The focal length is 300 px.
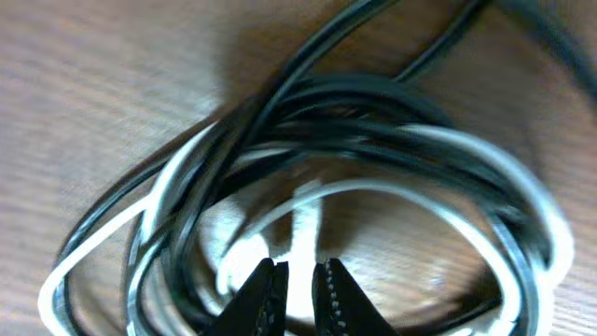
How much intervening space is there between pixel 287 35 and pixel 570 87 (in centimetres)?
7.7

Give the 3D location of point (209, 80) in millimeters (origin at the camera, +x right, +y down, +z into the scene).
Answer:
(-25, -24, 81)

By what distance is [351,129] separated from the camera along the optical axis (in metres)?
0.082

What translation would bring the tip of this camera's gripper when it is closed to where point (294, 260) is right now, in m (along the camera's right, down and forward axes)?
(-0.001, -0.002, 0.009)

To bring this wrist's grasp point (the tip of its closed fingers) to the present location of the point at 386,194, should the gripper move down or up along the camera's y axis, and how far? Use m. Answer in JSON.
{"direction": "up", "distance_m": 0.026}

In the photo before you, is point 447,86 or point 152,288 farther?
point 152,288

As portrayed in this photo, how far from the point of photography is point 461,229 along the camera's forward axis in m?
0.096

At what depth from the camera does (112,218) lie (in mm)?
99

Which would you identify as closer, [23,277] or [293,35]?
[293,35]

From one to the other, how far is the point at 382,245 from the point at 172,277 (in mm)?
71

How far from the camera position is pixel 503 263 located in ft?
0.320

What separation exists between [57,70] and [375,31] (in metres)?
0.085

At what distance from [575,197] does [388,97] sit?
0.226ft

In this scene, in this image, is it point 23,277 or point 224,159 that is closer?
point 224,159

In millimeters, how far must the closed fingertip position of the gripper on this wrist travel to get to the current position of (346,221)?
23

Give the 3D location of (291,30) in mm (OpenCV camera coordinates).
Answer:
(-2, -35, 76)

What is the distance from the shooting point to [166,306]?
110mm

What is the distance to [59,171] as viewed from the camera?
92 millimetres

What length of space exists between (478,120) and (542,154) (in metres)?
0.023

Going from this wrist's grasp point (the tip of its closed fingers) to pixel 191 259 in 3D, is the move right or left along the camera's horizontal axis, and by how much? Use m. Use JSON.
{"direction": "left", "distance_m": 0.036}

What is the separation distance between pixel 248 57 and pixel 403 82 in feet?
0.136

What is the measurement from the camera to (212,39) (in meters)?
0.077

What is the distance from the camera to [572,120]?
84 millimetres

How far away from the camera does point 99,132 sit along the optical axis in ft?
0.286

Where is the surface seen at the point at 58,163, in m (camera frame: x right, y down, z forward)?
(-0.074, -0.002, 0.091)
